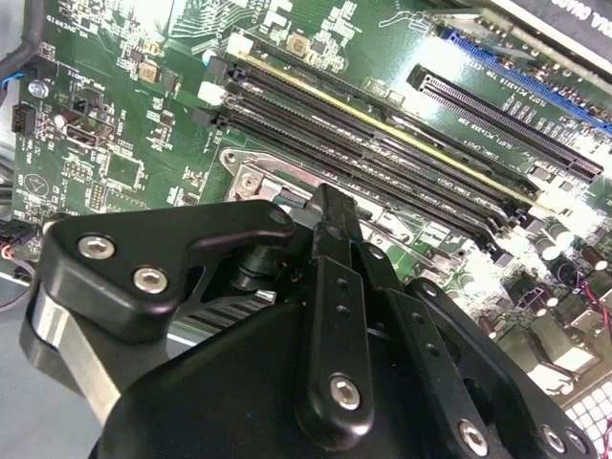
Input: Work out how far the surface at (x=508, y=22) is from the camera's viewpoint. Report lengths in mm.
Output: 86
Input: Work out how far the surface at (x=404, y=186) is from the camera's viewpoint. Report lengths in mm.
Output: 182
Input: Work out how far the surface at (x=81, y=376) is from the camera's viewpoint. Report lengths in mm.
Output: 67
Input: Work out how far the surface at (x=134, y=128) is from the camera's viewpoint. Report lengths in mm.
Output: 175
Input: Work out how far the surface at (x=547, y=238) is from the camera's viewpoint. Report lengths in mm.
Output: 190
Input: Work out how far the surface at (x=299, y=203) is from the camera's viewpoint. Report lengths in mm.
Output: 183
